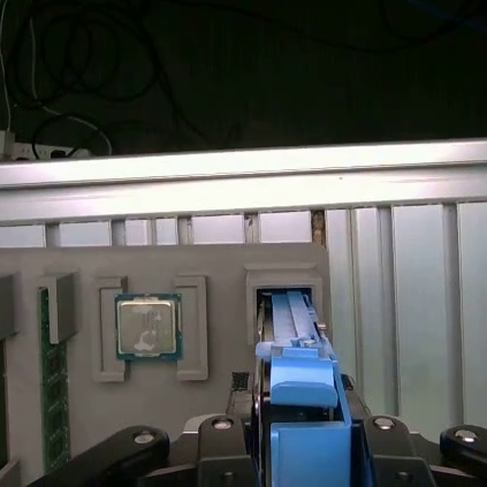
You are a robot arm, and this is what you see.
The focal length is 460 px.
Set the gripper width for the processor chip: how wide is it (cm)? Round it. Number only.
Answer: 3
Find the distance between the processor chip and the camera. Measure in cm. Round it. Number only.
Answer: 25
